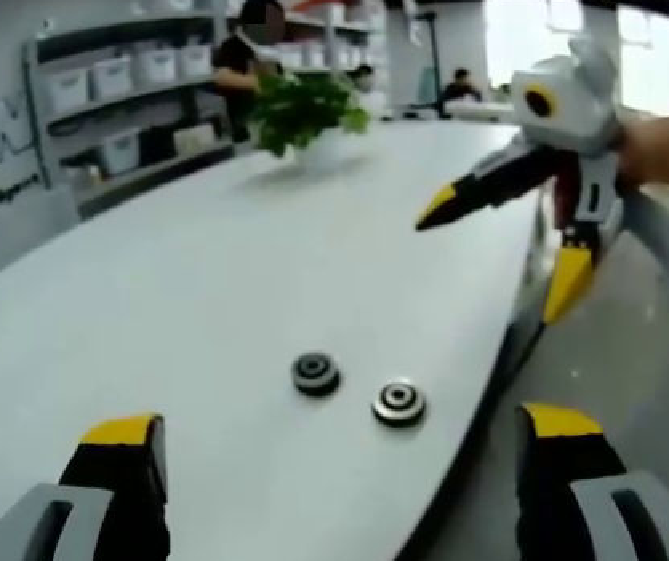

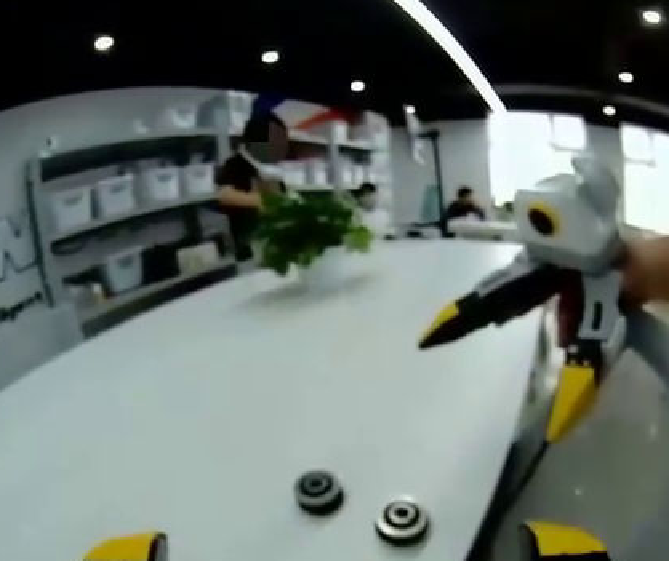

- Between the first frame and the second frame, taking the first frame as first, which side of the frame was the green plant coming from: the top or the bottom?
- The top
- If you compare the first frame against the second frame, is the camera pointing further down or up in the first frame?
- Down
